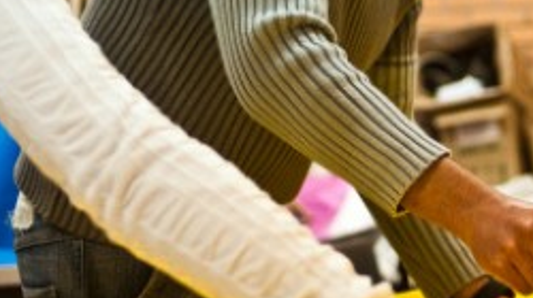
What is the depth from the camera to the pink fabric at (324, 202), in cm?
372.5
